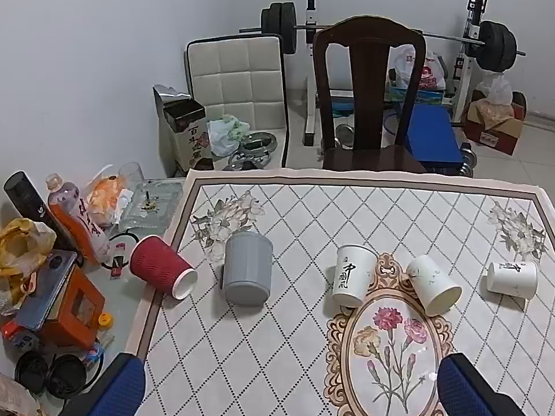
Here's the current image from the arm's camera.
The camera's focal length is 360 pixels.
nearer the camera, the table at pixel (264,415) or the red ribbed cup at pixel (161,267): the table
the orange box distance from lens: 52.0 cm
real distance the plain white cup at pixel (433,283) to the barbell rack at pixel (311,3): 181.5 cm
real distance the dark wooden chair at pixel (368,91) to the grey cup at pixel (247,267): 97.1 cm
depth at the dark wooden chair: 121.1 cm
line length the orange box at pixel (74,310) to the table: 35.8 cm
